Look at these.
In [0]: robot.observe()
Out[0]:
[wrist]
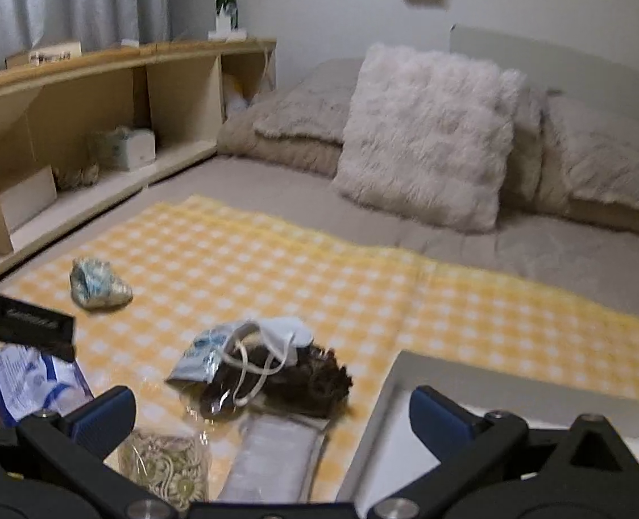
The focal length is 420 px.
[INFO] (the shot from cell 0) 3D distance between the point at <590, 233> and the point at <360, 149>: 556 millimeters
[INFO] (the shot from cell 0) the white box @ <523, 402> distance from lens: 378 millimeters
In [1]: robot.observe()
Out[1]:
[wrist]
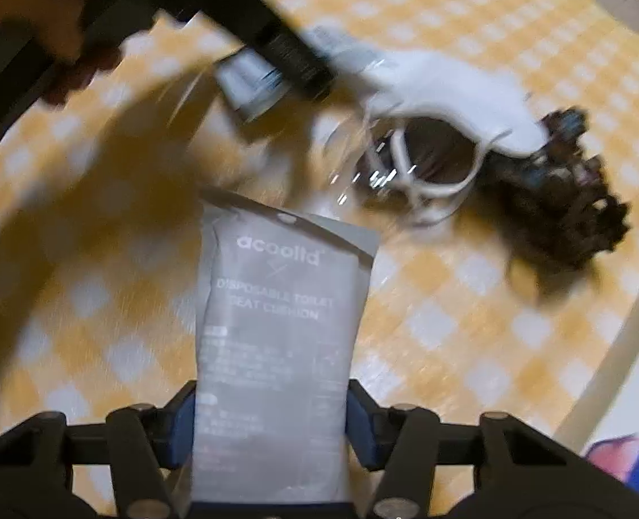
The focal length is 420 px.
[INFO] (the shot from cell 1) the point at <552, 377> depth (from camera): 183 millimeters
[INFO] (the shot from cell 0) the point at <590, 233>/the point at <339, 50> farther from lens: The point at <339, 50>
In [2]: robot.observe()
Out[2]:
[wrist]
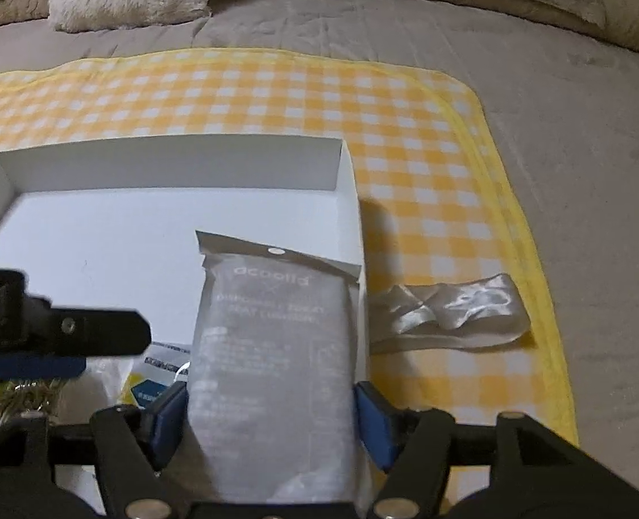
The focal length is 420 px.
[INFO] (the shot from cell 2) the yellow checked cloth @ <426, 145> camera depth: 401 millimeters
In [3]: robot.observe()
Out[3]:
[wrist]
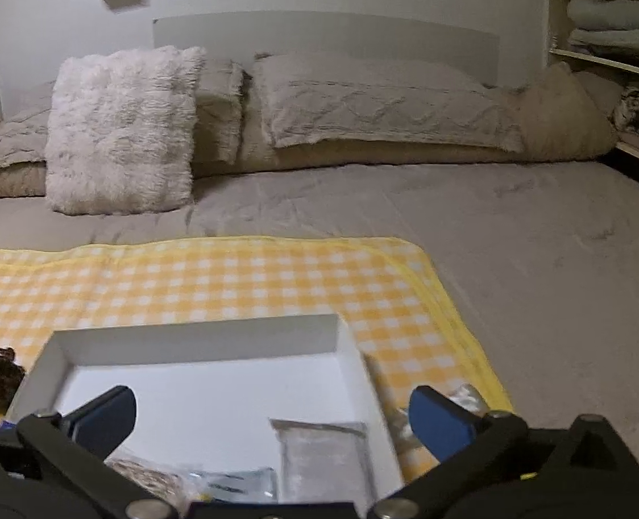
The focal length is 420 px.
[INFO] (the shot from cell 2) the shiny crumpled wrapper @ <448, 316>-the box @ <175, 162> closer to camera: The shiny crumpled wrapper
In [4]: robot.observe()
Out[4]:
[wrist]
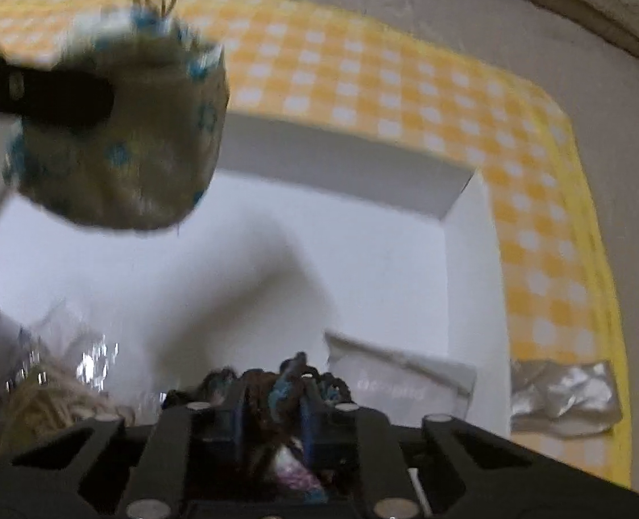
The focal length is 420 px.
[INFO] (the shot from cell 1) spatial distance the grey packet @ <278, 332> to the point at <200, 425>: 33 millimeters
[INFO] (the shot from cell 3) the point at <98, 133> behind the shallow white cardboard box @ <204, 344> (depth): 328 millimeters
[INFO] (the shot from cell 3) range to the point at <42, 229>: 726 millimeters
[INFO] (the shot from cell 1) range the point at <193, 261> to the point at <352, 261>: 105 millimeters
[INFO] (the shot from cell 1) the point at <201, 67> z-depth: 255 millimeters
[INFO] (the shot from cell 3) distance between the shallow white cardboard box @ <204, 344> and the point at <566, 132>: 1187 millimeters
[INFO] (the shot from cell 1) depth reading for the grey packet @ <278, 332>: 114 millimeters
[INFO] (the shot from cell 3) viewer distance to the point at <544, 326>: 492 millimeters
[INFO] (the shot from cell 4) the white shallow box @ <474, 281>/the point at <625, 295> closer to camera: The white shallow box @ <474, 281>
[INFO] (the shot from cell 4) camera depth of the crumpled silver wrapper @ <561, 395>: 213 millimeters
